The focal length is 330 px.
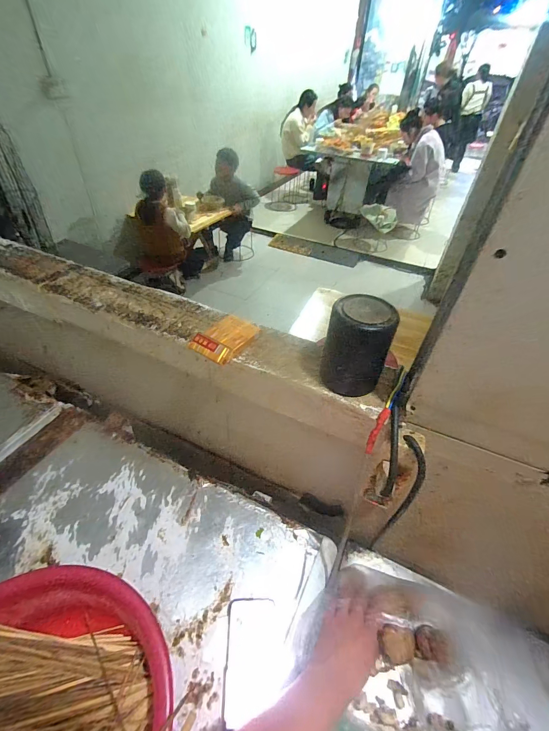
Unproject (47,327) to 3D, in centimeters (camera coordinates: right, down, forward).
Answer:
(-70.3, -11.8, 101.9)

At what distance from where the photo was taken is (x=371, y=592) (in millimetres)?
614

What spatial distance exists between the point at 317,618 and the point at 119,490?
0.474m

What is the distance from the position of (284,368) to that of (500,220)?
314 millimetres

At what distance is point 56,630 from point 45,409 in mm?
581

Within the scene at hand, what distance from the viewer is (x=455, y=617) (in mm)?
609

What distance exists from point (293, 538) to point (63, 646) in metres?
0.395

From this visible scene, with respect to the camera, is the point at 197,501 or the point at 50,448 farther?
the point at 50,448

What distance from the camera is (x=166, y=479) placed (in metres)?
0.748

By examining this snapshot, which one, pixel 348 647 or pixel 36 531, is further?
pixel 36 531

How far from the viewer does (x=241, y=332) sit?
1.814ft

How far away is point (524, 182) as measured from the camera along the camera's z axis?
24.8cm

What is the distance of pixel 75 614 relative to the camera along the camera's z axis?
1.766 feet

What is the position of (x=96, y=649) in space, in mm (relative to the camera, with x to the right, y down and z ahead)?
(-259, 413, 478)

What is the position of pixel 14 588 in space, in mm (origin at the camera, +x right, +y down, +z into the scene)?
(-391, 335, 494)

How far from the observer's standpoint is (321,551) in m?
0.648

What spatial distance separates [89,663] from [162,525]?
23.9 centimetres

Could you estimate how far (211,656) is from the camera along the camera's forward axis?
1.726 feet

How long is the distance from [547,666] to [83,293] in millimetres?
1093

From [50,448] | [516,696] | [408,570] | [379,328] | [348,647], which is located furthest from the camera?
[50,448]

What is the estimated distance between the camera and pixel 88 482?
29.35 inches

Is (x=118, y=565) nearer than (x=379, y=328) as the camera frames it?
No

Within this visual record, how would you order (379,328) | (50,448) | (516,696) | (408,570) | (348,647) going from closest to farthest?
(379,328) → (348,647) → (516,696) → (408,570) → (50,448)
